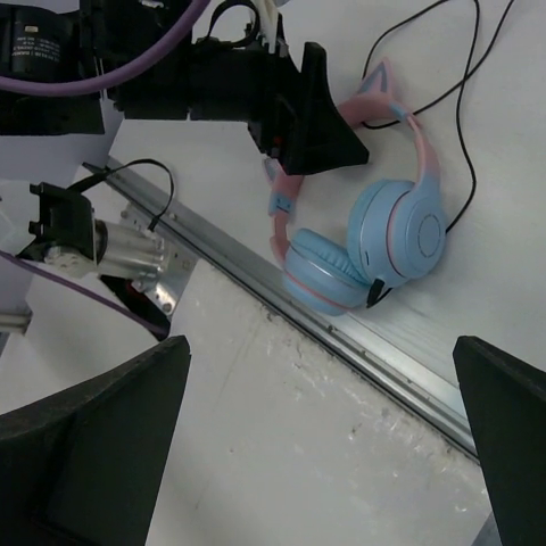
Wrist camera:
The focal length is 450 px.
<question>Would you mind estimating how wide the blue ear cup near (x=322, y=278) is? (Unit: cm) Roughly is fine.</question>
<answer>About 8 centimetres</answer>
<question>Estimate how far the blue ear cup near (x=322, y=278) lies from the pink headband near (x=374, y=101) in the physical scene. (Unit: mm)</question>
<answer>About 175 millimetres</answer>
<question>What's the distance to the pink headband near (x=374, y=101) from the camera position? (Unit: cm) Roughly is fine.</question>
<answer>About 41 centimetres</answer>
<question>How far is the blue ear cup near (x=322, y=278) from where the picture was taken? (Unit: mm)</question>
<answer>About 359 millimetres</answer>
